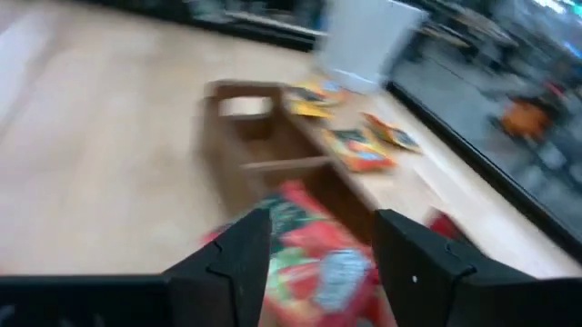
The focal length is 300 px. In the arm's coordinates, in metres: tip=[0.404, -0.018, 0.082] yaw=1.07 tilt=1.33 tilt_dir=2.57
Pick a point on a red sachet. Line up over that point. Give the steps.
Red sachet: at (317, 250)
Where the gripper would land: (291, 276)
Error right in the image ≈ 0.012 m
Error up in the image ≈ 0.012 m
Image right, in the arm's axes = (cos(yaw), sin(yaw)) = (cos(1.07), sin(1.07)) = (0.480, 0.877)
Image up, in the arm's axes = (-sin(yaw), cos(yaw)) = (-0.877, 0.480)
Move = error right × image right + error up × image up = 0.012 × (0.480, 0.877) + 0.012 × (-0.877, 0.480) = (-0.005, 0.016) m
Goal = tip + move = (0.404, -0.018) + (-0.005, 0.016) = (0.399, -0.002) m
Distance to move = √((-0.005)² + 0.016²) = 0.017 m
Already lined up (within 0.02 m)? 0.017 < 0.02, so yes
